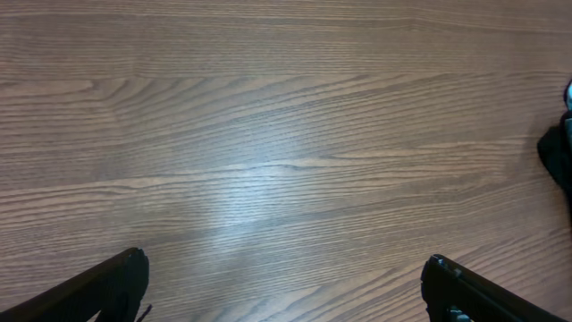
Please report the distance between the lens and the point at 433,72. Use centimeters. About 48.3 centimeters from the camera.
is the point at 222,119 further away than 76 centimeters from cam No
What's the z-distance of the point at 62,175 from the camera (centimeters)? Roughly 31.4 centimeters.
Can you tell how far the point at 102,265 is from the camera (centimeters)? Roughly 7.8 centimeters.
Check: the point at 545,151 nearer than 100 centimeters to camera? Yes
